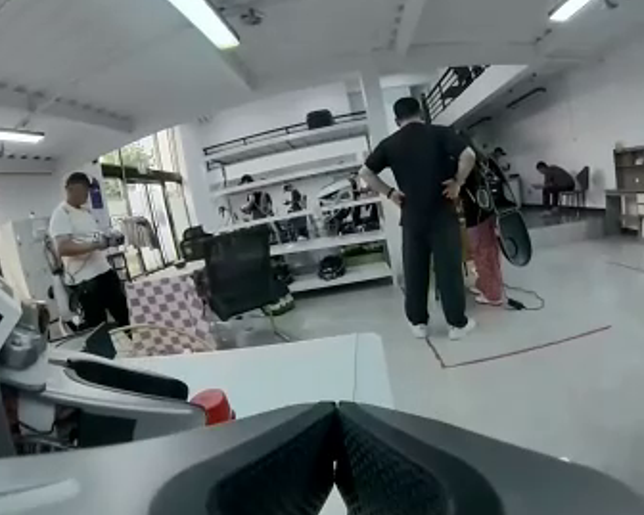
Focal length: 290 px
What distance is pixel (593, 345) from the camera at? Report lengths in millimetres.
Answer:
Roughly 1330 mm
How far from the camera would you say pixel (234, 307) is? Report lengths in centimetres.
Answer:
Roughly 201.3 cm
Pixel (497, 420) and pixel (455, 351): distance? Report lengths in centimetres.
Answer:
Roughly 64.7 cm
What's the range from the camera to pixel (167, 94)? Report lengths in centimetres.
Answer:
Roughly 332.7 cm
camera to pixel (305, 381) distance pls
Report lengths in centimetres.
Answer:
Roughly 39.6 cm
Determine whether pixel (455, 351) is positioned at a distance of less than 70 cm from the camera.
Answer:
No
